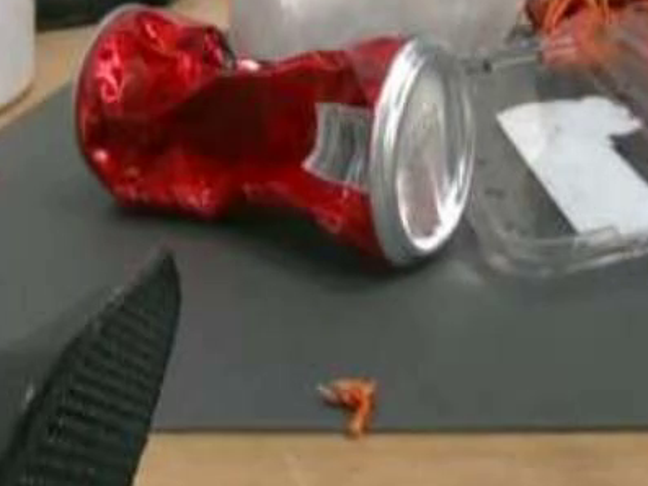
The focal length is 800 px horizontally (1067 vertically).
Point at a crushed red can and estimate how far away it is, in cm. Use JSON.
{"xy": [353, 137], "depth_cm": 23.8}
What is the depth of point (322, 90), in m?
0.246
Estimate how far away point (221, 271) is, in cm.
24.6
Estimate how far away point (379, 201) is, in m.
0.229
